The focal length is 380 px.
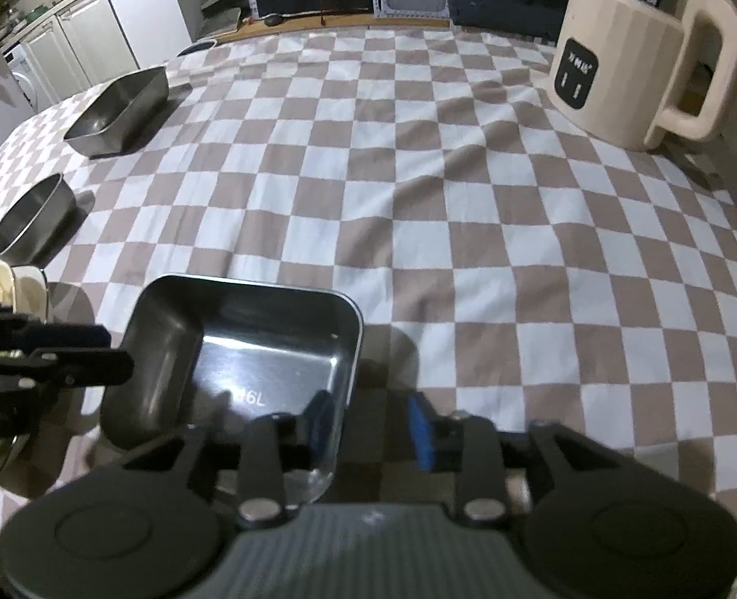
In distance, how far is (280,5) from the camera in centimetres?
154.2

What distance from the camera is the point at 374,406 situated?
20.4 centimetres

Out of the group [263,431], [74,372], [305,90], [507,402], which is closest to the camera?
[263,431]

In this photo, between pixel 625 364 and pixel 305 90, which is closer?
pixel 625 364

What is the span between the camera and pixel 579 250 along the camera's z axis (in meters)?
0.241

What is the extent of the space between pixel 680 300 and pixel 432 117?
26.3 cm

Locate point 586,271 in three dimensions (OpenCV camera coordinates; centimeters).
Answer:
(15.1, -2.1, 23.4)

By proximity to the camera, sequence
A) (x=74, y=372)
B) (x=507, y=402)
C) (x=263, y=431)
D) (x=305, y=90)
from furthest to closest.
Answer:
(x=305, y=90)
(x=507, y=402)
(x=74, y=372)
(x=263, y=431)

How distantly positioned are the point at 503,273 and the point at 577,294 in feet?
0.177

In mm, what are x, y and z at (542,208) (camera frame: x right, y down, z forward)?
(131, -70, 262)

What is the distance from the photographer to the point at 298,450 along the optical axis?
87 millimetres

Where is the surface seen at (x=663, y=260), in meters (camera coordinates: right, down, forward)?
(0.233, -0.033, 0.234)

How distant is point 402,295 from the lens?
23.5cm

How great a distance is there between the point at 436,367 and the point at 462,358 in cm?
1.6

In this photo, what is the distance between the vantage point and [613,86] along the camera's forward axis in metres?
0.252

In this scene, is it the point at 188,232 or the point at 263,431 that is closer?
the point at 263,431

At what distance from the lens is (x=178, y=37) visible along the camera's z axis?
1.597 m

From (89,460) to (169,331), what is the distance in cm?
12.0

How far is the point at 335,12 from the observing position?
5.154ft

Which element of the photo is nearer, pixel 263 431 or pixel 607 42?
pixel 263 431

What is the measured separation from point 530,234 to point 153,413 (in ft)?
0.875

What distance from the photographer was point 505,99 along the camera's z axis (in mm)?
333

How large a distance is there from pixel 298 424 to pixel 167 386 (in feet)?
0.448
